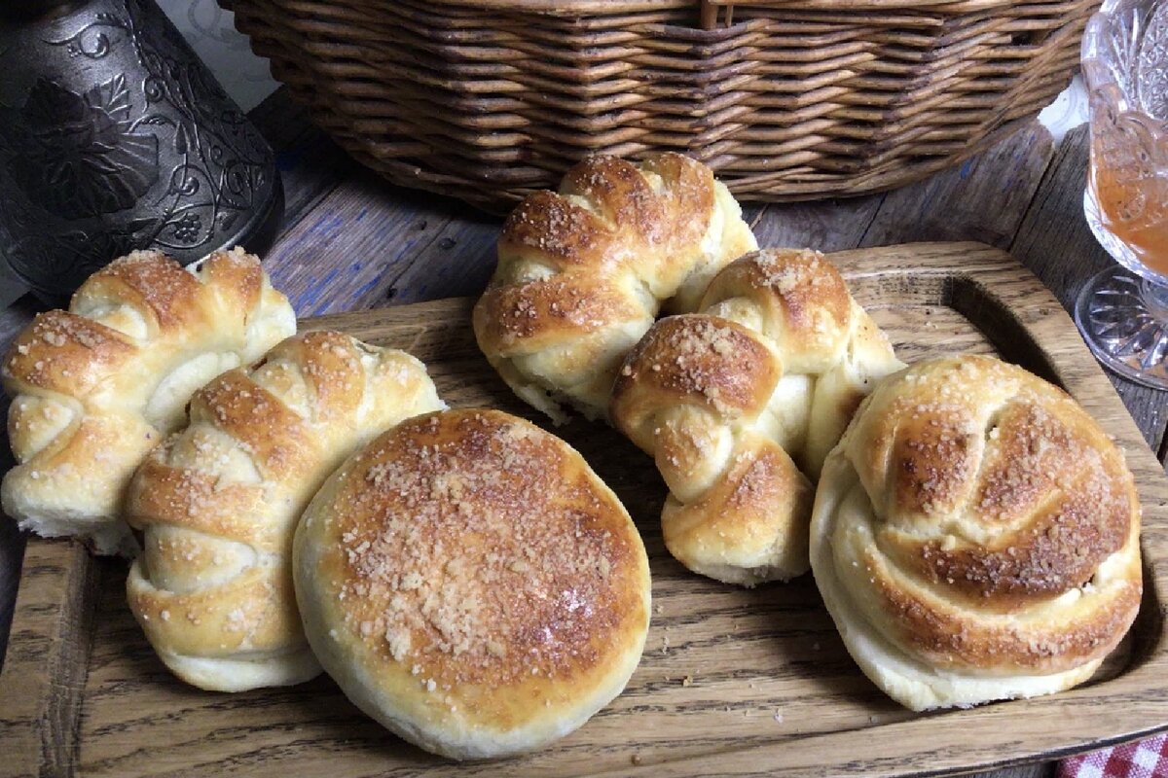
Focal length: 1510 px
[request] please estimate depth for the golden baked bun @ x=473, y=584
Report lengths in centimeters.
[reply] approximately 40.9 centimeters
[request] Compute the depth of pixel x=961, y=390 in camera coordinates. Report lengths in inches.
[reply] approximately 16.9 inches
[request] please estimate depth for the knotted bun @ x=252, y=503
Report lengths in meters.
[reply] approximately 0.429 meters
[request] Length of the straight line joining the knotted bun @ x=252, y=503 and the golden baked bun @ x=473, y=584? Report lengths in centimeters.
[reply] approximately 7.1 centimeters
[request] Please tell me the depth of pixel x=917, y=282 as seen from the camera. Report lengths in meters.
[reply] approximately 0.527 meters
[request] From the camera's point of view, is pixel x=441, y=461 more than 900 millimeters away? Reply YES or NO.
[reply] NO
